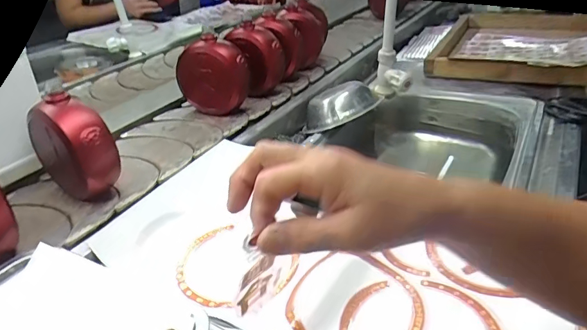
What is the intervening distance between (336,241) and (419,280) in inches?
9.77

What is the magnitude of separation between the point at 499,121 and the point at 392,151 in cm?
23.1

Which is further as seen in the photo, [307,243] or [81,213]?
[81,213]

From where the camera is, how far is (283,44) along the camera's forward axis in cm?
104.5

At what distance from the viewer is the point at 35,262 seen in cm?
45.8

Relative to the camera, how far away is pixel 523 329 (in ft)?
1.425

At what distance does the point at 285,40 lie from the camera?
102.6 cm

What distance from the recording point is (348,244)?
0.263 metres

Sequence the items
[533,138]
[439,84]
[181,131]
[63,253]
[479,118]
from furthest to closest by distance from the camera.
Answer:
[439,84] > [479,118] > [181,131] > [533,138] > [63,253]

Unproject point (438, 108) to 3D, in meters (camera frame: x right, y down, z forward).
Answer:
(0.320, -0.125, 0.986)

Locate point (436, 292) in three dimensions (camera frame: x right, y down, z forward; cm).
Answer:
(14.7, 13.1, 45.8)

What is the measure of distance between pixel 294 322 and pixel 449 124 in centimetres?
71.3

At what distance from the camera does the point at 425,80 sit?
3.442 ft

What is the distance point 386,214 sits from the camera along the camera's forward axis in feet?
0.851

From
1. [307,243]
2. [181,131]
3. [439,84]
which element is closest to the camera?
[307,243]

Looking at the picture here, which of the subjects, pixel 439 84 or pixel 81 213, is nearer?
pixel 81 213

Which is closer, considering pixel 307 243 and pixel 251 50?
pixel 307 243

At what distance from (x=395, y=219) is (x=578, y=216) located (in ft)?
0.480

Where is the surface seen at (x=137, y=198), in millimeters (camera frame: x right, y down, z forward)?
(-218, 46, 623)

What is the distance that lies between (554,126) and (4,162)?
91.9cm

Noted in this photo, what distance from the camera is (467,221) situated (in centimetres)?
26.8

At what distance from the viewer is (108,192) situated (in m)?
0.654

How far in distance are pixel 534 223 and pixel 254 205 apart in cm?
18.5
